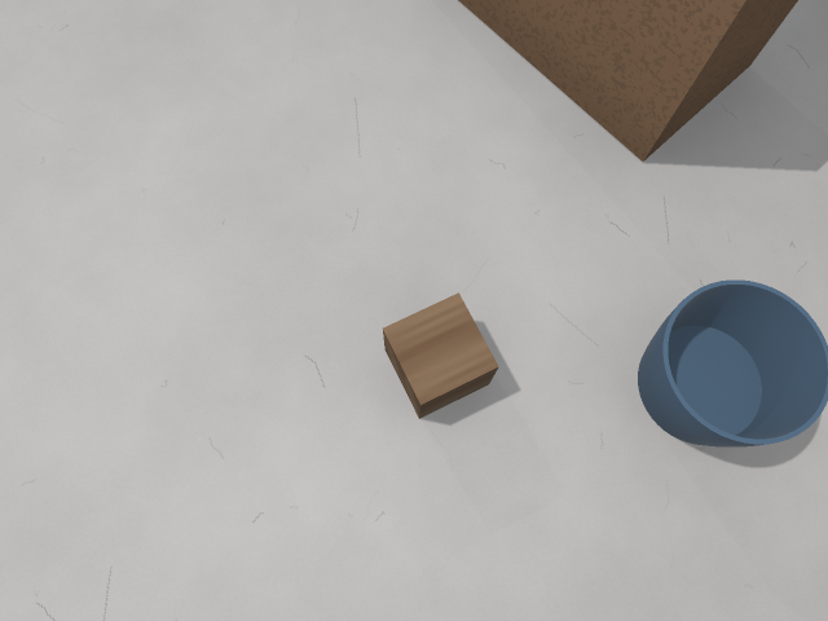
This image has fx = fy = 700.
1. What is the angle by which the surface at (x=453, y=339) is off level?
About 0 deg
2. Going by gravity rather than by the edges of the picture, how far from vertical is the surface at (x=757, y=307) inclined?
About 5 deg
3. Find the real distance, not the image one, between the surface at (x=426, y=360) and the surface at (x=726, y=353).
About 11.7 cm
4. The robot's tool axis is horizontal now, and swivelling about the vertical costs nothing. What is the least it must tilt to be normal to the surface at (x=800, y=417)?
About 4 deg
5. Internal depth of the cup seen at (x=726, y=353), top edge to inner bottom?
About 3.6 cm
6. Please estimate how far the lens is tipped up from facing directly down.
About 18 deg
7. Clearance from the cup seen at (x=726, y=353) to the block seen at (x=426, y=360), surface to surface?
About 5.2 cm
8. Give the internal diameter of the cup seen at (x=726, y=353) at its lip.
About 5.1 cm
